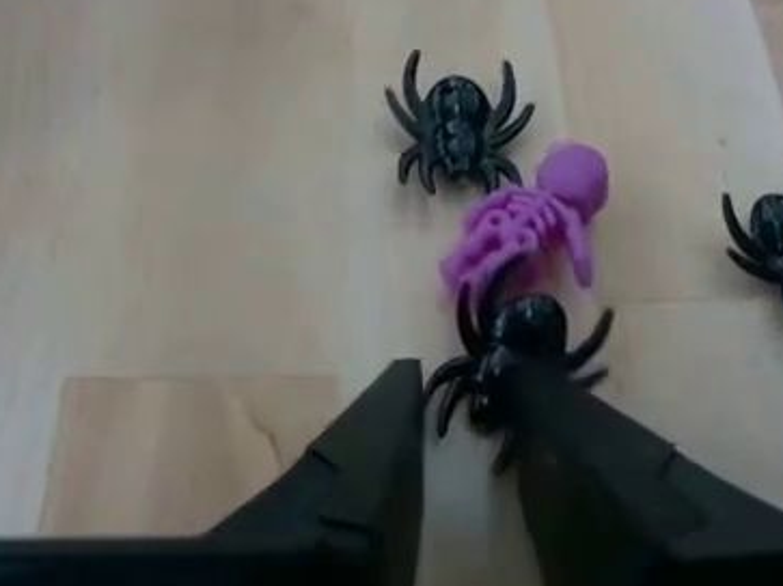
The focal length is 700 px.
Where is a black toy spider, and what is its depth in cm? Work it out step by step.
Pixel: (456, 126)
Edges: (396, 118), (518, 133)
Apparent size = √((518 - 396)² + (133 - 118)²) = 123 px
Physical size ≈ 2.3 cm
Distance = focal length × physical size / apparent size = 700 × 2.3 / 123 = 13.1 cm
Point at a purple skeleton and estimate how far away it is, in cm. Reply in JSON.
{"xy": [523, 220], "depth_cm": 11.0}
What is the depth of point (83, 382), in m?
0.11
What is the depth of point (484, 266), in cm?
11.0
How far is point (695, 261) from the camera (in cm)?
12.4
